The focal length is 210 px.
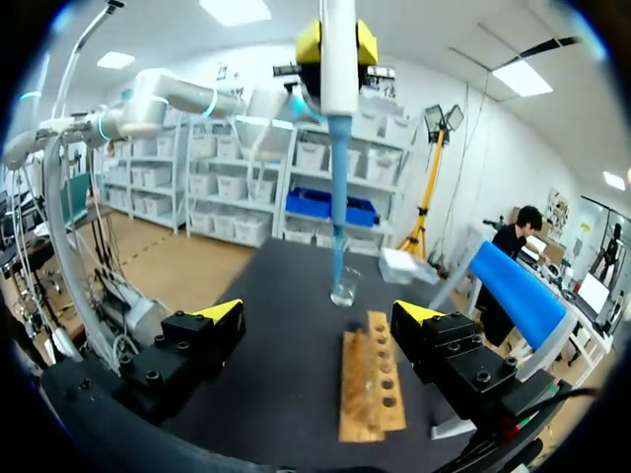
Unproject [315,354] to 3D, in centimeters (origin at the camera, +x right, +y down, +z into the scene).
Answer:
(-0.8, 24.1, 35.4)

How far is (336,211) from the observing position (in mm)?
147

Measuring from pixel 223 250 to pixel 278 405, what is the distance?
2.11 m

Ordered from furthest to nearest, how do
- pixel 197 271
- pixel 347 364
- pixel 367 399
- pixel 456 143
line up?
pixel 456 143 → pixel 197 271 → pixel 347 364 → pixel 367 399

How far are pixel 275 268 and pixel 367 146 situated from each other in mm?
1875

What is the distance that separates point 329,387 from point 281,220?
6.055 ft

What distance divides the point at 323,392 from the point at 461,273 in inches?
14.23

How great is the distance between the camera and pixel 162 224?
2340 mm

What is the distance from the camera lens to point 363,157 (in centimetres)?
206.7

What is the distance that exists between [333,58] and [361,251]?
6.788ft

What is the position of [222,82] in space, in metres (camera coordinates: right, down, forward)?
(-1.306, -1.984, 2.036)

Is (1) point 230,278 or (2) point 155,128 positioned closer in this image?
(2) point 155,128

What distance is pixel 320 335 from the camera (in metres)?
0.41

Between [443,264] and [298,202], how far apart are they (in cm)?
213.8

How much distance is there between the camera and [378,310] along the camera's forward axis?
0.51 m

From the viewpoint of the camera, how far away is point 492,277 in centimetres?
27.0

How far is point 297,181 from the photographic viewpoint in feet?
7.91

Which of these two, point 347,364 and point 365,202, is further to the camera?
point 365,202

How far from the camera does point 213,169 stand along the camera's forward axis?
2387 mm

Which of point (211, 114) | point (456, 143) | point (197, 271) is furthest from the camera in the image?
point (456, 143)

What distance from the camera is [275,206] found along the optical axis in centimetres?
199.9

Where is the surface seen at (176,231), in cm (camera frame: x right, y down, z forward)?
(-180.8, 0.9, 218.9)

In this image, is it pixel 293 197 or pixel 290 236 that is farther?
pixel 290 236
